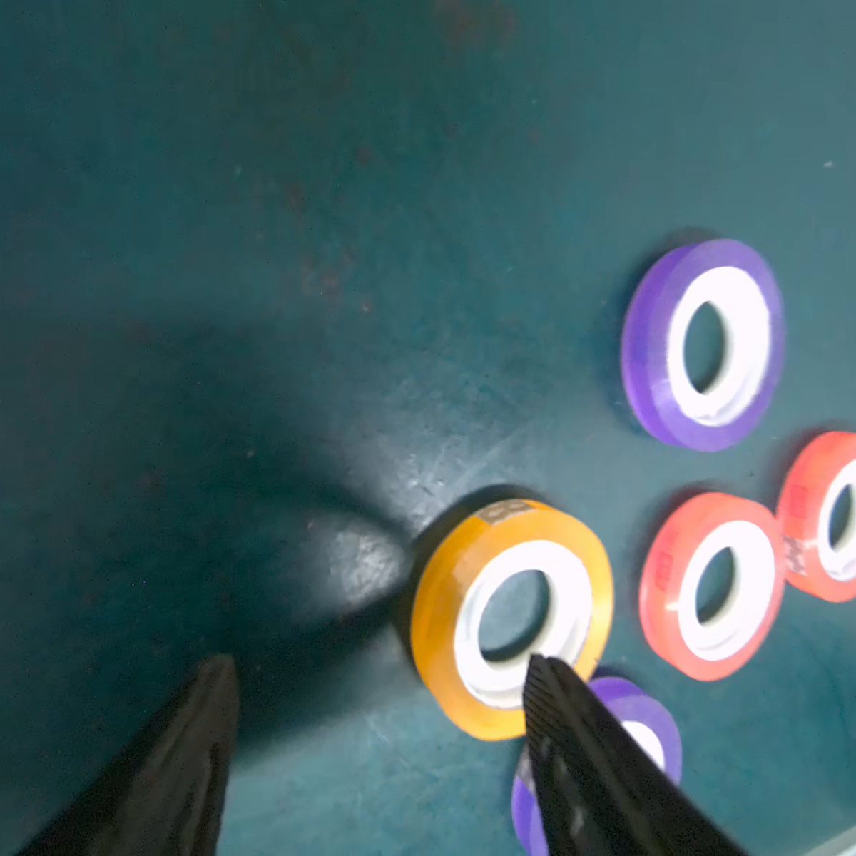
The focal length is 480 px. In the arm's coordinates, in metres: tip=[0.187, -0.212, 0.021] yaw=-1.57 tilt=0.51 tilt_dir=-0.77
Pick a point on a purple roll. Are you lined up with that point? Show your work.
Purple roll: pixel (720, 274)
Going straight down, the gripper lands at: (366, 652)
Gap right in the picture: about 0.095 m
Gap up in the picture: about 0.081 m
Picture right, in the arm's axes = (cos(yaw), sin(yaw)) = (cos(-1.57), sin(-1.57)) = (0.001, -1.000)
Picture up, in the arm's axes = (-sin(yaw), cos(yaw)) = (1.000, 0.001)
Move = gap right * picture right + gap up * picture up = 0.095 * (0.001, -1.000) + 0.081 * (1.000, 0.001) = (0.081, -0.095) m
Goal = tip + move = (0.187, -0.212) + (0.081, -0.095) = (0.268, -0.307) m
Length of the move = sqrt(0.081^2 + (-0.095)^2) = 0.125 m
Lined up (within 0.02 m)? 0.125 >= 0.02, so no
